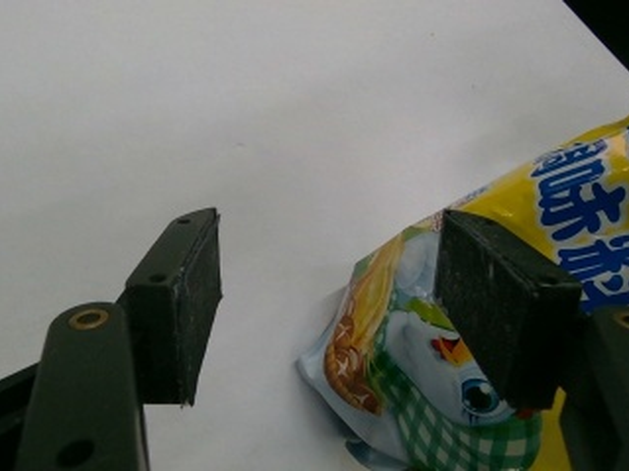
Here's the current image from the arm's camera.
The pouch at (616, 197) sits 0.120 m from the camera.
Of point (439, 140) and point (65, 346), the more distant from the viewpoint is point (439, 140).
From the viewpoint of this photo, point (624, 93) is 0.483 m away.
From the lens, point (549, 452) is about 0.112 m away.
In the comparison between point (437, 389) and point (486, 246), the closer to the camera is point (486, 246).
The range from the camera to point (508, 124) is 0.358 m.
